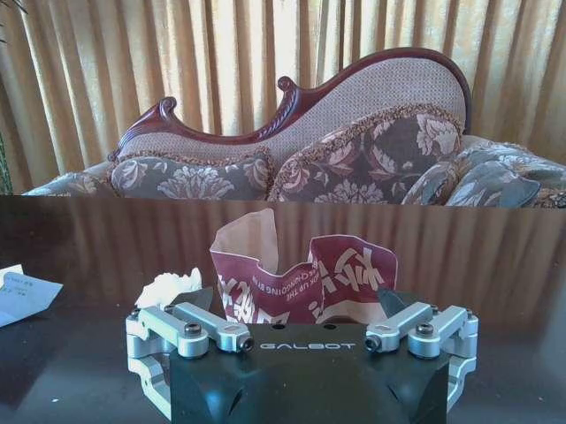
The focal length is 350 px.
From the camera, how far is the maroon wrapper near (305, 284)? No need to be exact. 0.2 m
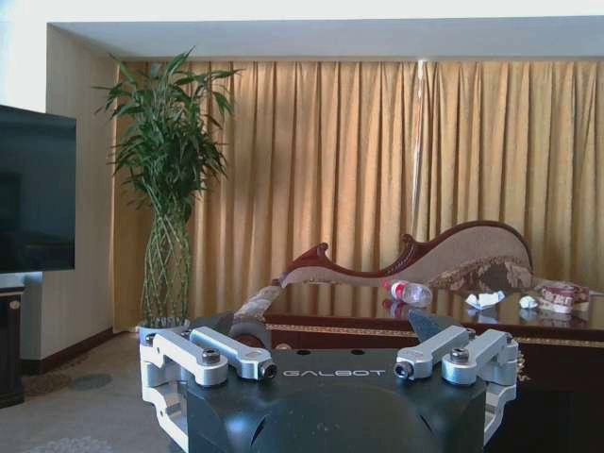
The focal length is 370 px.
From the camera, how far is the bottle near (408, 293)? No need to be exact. 1.0 m
